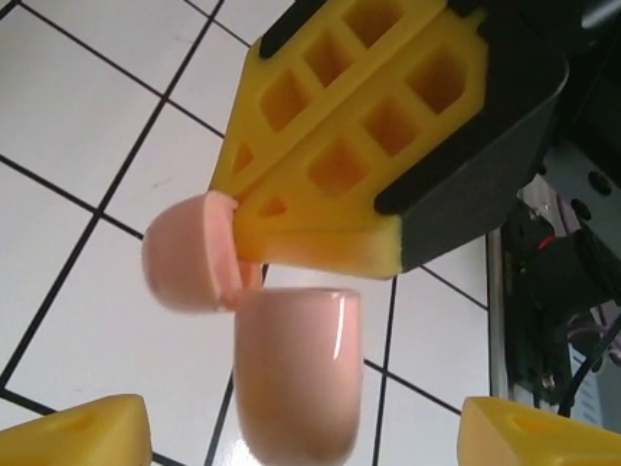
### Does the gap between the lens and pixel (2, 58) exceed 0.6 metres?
no

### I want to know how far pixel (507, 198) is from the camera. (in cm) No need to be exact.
Roughly 13 centimetres from the viewpoint.

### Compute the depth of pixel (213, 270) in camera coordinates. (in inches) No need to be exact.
The camera is 3 inches from pixel (213, 270).

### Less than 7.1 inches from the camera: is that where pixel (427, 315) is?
no

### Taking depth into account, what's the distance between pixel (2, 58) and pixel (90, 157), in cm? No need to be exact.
Roughly 7 centimetres in a straight line.

